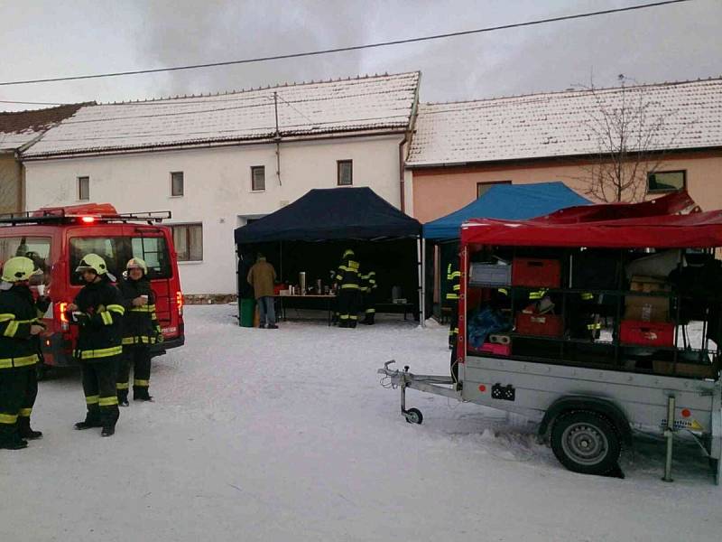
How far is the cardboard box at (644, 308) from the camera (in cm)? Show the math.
Edges: (624, 307), (669, 309)
True size ≈ 38.8 cm
Size in the image = √((669 − 624)² + (309 − 307)²) = 45 px
Focal length ≈ 560 px
Depth = focal length × true size ÷ size in the image = 560 × 38.8 ÷ 45 = 482.8 cm
